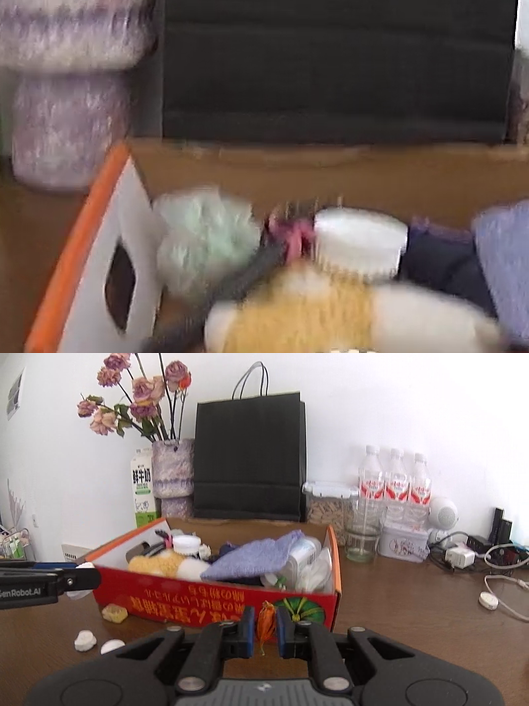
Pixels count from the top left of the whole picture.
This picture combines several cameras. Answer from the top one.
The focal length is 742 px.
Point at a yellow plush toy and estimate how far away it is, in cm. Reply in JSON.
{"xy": [300, 317], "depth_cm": 27.7}
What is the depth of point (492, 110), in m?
0.540
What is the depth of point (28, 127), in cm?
52.7
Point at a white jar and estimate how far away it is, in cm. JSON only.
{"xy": [356, 240], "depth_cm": 31.4}
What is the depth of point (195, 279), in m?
0.367
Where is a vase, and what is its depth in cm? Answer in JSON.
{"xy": [69, 26], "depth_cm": 48.3}
